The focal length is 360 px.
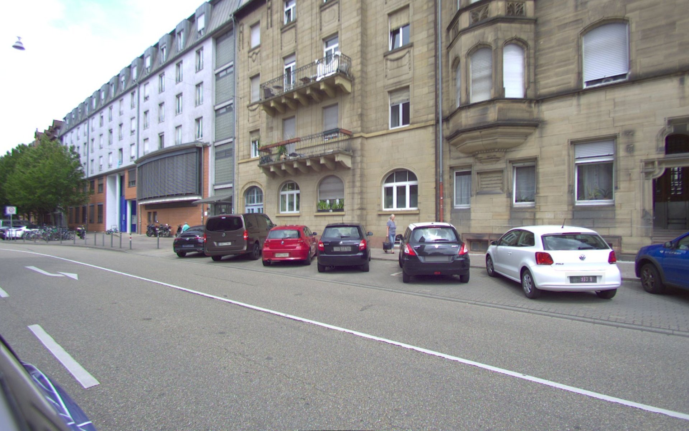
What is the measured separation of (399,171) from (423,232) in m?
6.86

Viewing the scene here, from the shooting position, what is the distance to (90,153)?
48753mm

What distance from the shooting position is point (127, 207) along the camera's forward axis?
134 feet

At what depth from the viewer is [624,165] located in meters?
11.0

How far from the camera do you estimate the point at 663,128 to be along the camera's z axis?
10392mm

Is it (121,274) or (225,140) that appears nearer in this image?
(121,274)

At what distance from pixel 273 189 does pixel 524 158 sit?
13.8 meters

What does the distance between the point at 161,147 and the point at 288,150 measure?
1889cm

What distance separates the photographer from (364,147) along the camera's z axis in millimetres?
17496

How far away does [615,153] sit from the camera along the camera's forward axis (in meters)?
11.3

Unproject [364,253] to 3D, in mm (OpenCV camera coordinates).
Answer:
(764, 1138, 10661)

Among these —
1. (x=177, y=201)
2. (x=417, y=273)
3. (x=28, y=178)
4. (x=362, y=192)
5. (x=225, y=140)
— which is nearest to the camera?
(x=417, y=273)

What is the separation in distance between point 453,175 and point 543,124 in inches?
142

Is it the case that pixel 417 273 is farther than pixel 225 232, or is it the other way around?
pixel 225 232

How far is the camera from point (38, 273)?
11.0 m

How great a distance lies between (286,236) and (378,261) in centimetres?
357

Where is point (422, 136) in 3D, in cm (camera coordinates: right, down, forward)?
(365, -329, 1557)

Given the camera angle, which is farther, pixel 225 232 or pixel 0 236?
pixel 0 236

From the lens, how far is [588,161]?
11.9 m

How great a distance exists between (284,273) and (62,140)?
68174 mm

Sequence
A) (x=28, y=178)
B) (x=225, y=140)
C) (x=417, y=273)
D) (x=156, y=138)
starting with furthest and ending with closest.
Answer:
(x=28, y=178) > (x=156, y=138) > (x=225, y=140) > (x=417, y=273)

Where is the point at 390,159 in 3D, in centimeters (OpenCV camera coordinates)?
(239, -247, 1660)

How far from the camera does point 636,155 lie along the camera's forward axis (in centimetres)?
1080
